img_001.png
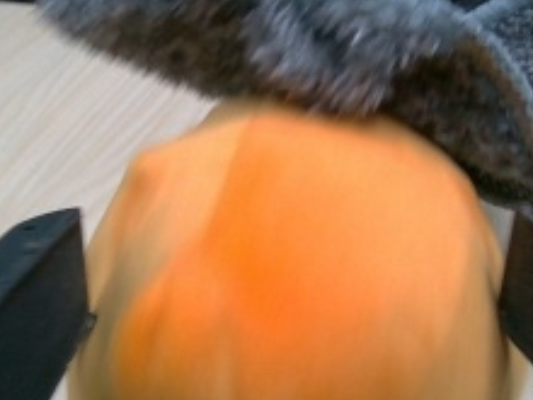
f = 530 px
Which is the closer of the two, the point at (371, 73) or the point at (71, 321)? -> point at (71, 321)
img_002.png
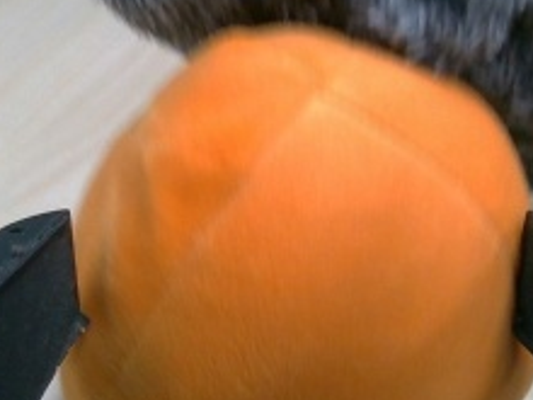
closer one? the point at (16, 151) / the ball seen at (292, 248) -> ball seen at (292, 248)
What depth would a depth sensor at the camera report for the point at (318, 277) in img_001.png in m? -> 0.097
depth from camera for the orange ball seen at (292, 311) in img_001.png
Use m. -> 0.095
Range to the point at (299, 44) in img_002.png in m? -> 0.101
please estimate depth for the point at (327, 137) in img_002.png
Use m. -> 0.091
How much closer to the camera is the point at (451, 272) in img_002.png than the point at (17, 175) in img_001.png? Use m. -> 0.224
